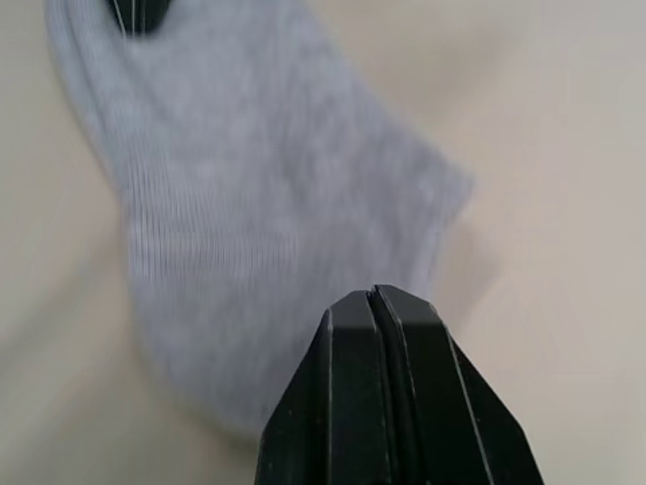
Question: Find the depth of point [398, 223]. In cm, please. Roughly is fine.
Answer: Roughly 13 centimeters.

Question: Depth reading at point [140, 43]? In cm, please. Roughly is fine.
Answer: Roughly 16 centimeters from the viewpoint.

Question: What distance separates point [139, 251] from the camera? In cm, please. Roughly is fine.
Answer: About 13 centimeters from the camera.

Question: Say the depth of point [318, 340]. In cm, please. Roughly is fine.
Answer: It's 8 centimeters away.

Question: Distance, point [222, 329] to point [140, 43]? In cm, please. Roughly is fine.
Answer: It comes to 10 centimeters.

Question: Distance, point [318, 340] to point [398, 223]? In cm, please. Roughly is fine.
Answer: ~6 centimeters

Question: Is point [187, 54] in front of point [73, 397], as seen from the camera?
Answer: nope

